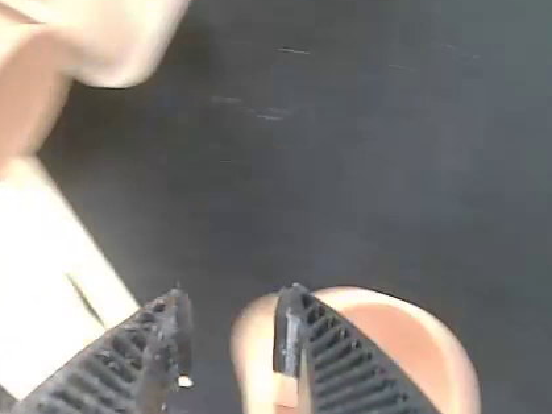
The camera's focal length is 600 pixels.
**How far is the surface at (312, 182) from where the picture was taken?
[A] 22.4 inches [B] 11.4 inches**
B

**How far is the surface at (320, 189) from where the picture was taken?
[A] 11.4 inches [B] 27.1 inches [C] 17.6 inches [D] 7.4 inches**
A

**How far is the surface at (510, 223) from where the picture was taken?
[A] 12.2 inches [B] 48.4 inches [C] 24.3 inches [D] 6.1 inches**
A

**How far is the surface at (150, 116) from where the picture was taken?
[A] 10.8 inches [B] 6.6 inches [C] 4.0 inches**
A

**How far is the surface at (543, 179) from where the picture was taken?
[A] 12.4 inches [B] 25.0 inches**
A

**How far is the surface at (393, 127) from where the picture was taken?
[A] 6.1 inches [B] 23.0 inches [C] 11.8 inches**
C

